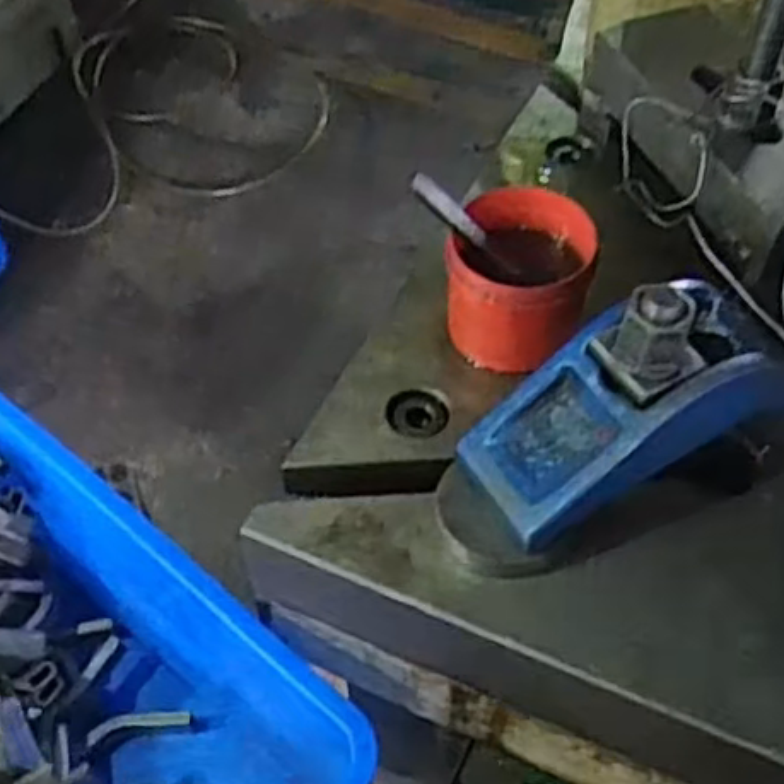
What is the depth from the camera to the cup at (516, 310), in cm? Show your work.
Opposite edges: (521, 185), (521, 374)
True size parallel to the image plane ~ 10.3 cm
Size in the image = 374 - 185 = 189 px
Focal length ~ 1060 px
Distance = focal length * true size / size in the image = 1060 * 10.3 / 189 = 57.8 cm
